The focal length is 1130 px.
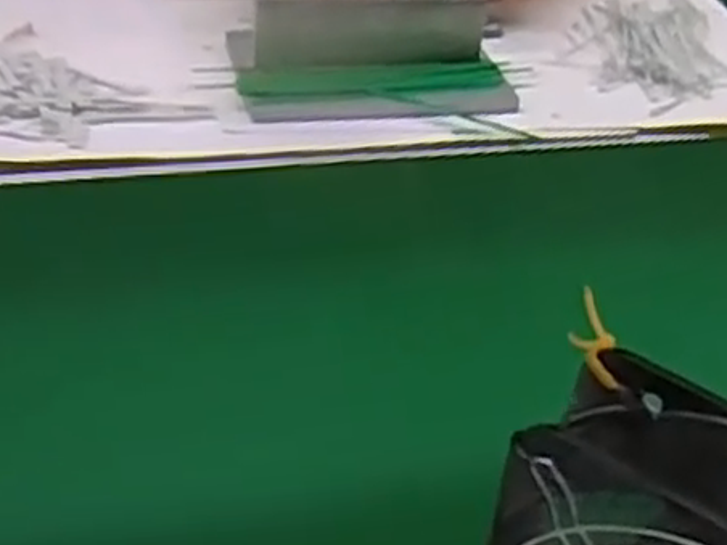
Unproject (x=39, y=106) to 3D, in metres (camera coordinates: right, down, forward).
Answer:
(-0.212, -0.108, 0.760)

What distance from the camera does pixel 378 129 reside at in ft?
2.571

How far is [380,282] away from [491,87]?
0.446 meters

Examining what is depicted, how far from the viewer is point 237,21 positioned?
0.890 m

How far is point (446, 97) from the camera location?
808 millimetres

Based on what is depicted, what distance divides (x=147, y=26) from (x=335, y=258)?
16.72 inches

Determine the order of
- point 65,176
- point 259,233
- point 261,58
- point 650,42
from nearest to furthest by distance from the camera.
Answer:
1. point 65,176
2. point 261,58
3. point 650,42
4. point 259,233

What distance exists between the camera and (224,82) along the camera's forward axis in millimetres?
808

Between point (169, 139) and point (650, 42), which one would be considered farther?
point (650, 42)

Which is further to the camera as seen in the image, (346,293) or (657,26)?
(346,293)

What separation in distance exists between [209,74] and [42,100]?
0.381ft

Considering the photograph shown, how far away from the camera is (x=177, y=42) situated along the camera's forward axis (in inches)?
33.49

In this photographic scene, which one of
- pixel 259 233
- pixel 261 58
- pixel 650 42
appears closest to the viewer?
pixel 261 58

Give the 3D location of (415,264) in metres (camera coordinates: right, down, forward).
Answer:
(0.058, -0.009, 1.245)

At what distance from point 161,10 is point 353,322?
17.93 inches

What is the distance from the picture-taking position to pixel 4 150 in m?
0.720

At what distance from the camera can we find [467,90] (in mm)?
820

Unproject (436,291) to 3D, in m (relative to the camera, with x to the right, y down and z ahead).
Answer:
(0.081, 0.021, 1.252)

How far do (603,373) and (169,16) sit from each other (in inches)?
23.94

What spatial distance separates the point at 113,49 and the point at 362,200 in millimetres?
441

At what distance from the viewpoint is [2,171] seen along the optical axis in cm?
71.1

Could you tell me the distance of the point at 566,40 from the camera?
912mm

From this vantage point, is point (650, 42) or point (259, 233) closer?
point (650, 42)
